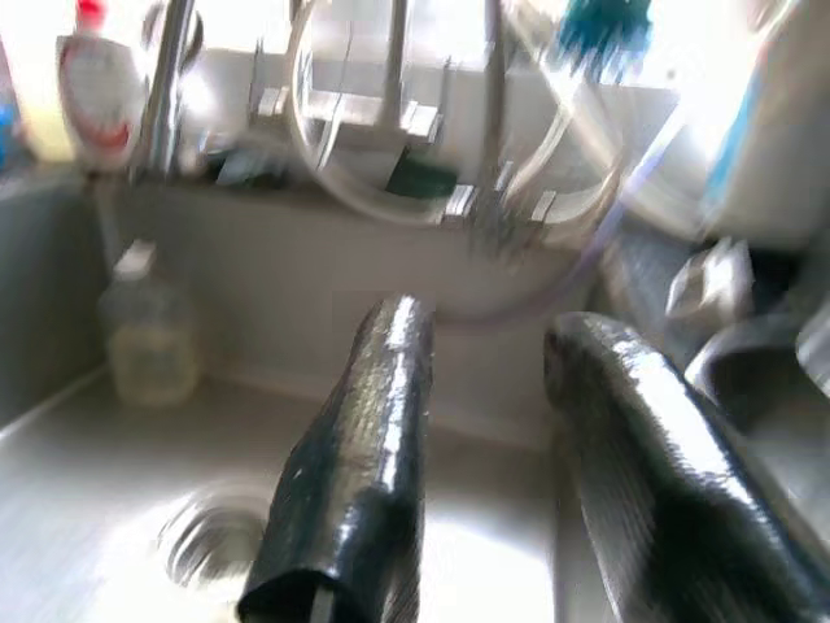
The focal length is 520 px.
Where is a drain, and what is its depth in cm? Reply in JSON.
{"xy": [209, 544], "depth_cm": 42.0}
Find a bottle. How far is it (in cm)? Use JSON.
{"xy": [148, 318], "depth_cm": 52.5}
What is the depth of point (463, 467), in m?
0.503
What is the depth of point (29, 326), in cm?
50.6
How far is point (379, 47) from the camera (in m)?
0.483
